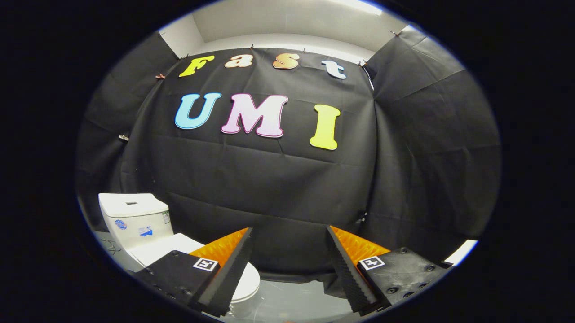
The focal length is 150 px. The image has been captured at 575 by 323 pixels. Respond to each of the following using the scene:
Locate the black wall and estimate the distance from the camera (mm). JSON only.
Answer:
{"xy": [269, 188], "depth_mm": 737}

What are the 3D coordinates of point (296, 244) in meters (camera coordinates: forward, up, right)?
(0.715, -0.491, 0.031)

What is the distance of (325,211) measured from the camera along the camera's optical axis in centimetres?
74.4

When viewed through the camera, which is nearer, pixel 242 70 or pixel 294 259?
pixel 294 259

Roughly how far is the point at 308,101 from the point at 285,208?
0.722 m

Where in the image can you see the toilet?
(148, 233)

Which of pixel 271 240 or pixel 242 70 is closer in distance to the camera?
pixel 271 240

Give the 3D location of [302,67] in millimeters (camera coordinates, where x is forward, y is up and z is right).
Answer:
(839, 842, 87)

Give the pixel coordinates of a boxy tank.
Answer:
(134, 217)

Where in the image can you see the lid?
(249, 280)

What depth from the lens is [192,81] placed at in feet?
2.537

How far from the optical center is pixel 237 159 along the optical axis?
740 millimetres

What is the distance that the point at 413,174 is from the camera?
52.7 centimetres

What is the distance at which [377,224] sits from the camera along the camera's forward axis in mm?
656

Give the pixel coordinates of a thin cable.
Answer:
(110, 246)

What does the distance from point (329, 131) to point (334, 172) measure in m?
0.268

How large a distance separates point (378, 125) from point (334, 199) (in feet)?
1.974

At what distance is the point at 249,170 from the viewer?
0.739 meters

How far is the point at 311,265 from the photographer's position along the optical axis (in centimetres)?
71.2

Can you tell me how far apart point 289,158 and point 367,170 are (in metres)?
0.461

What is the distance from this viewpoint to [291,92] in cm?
80.3
